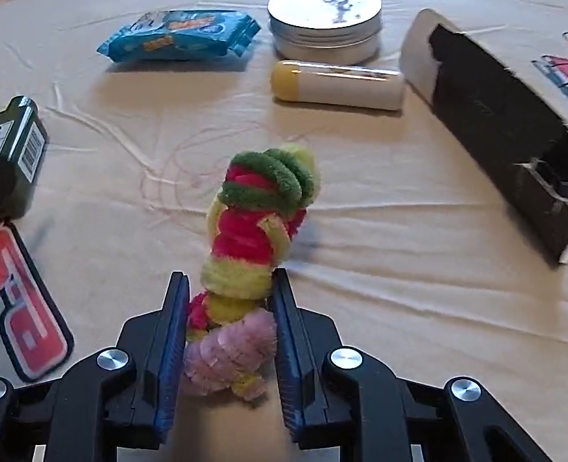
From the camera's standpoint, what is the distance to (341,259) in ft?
0.48

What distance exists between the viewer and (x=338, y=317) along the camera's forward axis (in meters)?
0.13

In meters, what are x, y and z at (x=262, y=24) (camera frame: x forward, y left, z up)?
(0.247, 0.012, 0.139)

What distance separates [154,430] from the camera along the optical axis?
0.07 m

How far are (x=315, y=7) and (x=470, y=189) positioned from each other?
0.439 feet

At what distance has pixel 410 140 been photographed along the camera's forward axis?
17.7cm

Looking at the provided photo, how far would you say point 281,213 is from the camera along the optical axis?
0.377 feet

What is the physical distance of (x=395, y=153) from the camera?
0.17m

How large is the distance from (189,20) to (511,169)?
198 mm

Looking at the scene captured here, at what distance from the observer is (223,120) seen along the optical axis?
0.19m

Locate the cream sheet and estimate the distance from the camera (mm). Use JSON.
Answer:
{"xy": [420, 313], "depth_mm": 131}

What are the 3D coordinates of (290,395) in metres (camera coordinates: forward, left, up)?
(0.080, -0.002, -0.035)

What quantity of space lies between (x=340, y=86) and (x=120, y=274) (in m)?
0.13

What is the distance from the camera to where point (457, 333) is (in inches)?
4.91

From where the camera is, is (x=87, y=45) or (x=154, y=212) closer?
(x=154, y=212)

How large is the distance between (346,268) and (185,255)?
6.1cm

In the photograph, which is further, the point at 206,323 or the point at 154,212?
the point at 154,212
